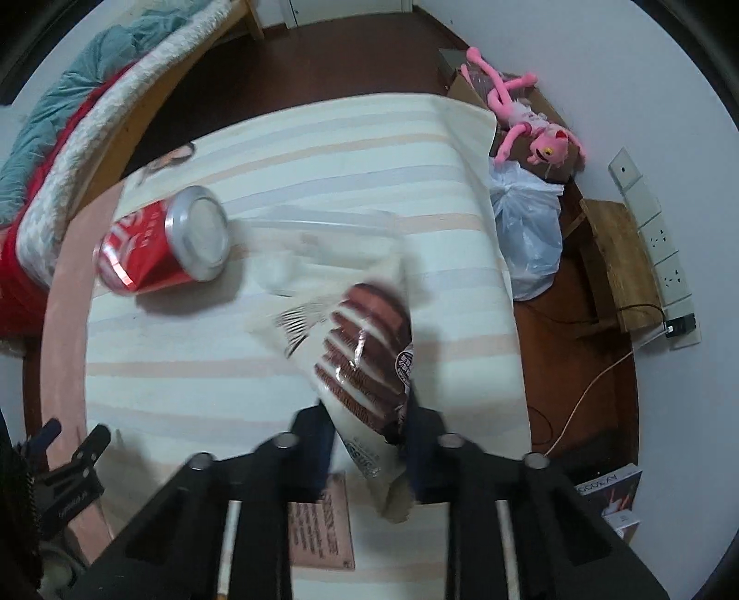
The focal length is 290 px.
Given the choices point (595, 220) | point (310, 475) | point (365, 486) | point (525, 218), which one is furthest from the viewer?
point (525, 218)

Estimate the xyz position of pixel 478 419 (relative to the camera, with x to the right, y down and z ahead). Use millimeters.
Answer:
(62, 59, 144)

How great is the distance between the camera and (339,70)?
91.2cm

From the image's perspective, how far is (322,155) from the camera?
20.2cm

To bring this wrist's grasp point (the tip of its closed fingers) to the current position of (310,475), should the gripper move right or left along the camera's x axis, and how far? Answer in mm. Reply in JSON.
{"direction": "left", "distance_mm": 18}

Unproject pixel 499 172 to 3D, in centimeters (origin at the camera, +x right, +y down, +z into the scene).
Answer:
(28.5, -30.5, 51.3)

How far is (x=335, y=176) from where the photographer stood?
0.195 meters

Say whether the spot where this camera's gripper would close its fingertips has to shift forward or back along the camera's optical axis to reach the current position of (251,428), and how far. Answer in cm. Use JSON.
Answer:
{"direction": "forward", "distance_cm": 2.5}

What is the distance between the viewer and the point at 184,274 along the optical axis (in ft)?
0.479

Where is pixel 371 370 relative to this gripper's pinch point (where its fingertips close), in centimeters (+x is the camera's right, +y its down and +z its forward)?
(0.0, -1.8, -3.8)

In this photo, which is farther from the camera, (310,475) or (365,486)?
(365,486)

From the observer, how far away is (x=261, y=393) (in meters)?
0.160

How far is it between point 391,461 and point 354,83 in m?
1.252

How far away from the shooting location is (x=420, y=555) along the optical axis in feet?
0.410

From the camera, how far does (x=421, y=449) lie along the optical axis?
0.079 metres

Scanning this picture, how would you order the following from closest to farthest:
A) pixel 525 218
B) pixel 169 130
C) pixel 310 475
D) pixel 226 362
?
pixel 310 475, pixel 226 362, pixel 525 218, pixel 169 130

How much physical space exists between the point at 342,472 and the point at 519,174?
61.6cm

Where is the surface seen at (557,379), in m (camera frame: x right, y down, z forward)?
(0.435, 0.149, 0.536)

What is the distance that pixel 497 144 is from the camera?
1.675 feet

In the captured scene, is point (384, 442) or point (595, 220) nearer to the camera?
point (384, 442)

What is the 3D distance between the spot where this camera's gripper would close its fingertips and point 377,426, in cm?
4.0

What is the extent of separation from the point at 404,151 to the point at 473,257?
103mm

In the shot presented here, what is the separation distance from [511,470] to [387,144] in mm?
227

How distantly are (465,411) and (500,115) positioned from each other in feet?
2.403

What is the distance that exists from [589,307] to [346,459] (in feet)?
2.348

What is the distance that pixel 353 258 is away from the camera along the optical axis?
17.5cm

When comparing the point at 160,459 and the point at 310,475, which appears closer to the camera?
the point at 310,475
